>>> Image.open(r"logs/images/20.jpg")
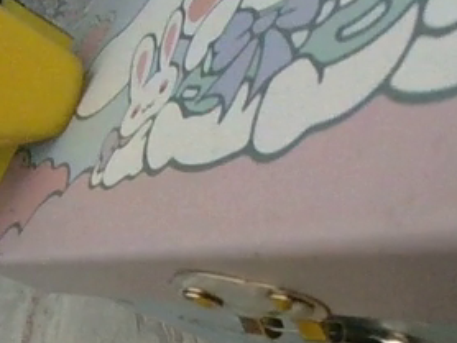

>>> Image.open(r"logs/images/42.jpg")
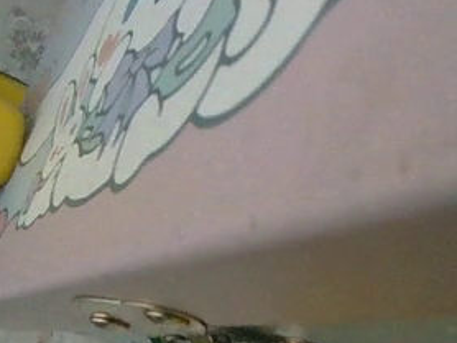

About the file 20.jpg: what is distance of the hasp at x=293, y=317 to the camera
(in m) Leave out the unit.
0.066
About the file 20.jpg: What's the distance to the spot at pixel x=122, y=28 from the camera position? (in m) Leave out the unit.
0.123
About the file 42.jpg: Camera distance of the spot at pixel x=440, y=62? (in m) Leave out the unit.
0.029
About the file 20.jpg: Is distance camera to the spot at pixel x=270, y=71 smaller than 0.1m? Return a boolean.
true
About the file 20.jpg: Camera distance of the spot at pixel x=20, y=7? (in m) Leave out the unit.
0.183
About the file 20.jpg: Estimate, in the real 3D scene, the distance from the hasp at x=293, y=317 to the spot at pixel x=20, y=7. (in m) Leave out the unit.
0.144
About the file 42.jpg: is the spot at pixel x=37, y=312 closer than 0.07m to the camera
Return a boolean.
false
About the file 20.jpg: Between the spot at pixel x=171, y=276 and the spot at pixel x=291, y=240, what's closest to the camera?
spot at pixel x=291, y=240
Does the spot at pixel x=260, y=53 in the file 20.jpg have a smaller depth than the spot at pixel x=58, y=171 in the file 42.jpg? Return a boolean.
true
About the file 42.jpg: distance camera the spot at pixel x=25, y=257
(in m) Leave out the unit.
0.092
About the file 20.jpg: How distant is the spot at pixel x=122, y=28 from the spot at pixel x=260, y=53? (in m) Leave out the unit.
0.061
